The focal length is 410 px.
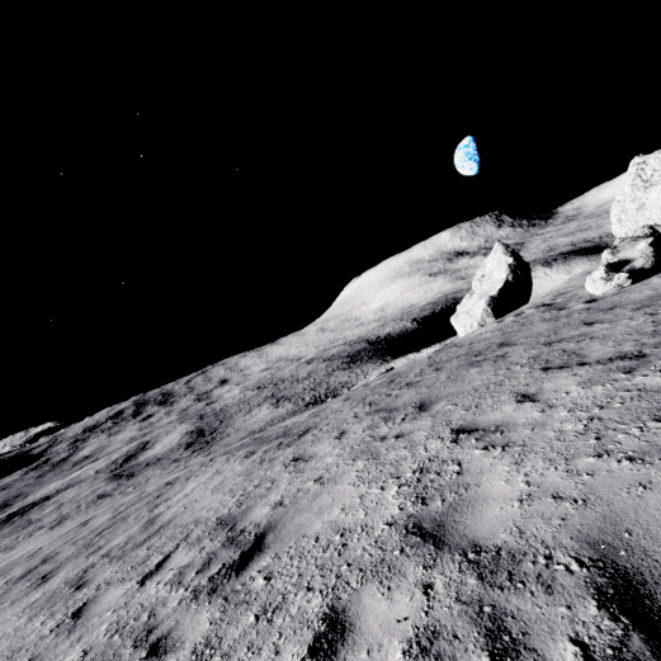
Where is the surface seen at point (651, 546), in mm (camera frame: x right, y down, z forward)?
(1842, 1236, 2424)

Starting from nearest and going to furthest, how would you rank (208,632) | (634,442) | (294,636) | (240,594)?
(294,636)
(634,442)
(208,632)
(240,594)

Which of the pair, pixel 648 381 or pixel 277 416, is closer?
pixel 648 381

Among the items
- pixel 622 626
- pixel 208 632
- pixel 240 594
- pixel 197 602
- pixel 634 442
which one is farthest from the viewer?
pixel 197 602

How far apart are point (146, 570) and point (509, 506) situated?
5426 mm

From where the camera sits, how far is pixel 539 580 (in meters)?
2.57

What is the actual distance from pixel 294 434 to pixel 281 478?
3841 mm

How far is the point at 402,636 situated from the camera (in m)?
2.65

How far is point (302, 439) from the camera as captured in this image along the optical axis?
1026cm

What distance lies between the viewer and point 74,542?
11.3 meters

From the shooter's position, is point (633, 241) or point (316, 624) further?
point (633, 241)

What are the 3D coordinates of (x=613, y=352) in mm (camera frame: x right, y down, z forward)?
(4145, 311, 6031)

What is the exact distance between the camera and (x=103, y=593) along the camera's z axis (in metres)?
6.05

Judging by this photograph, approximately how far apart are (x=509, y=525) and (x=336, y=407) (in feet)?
33.3

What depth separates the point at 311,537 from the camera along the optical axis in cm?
466

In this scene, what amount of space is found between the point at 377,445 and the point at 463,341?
1018 centimetres

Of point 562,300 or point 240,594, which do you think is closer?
point 240,594

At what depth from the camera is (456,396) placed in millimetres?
7515

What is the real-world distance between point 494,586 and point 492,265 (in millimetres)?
32424

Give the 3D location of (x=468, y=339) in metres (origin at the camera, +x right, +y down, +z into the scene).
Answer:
(5.36, 0.33, 15.89)

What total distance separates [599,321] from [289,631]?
8.26 metres

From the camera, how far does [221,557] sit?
533 centimetres

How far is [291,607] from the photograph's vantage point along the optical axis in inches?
139
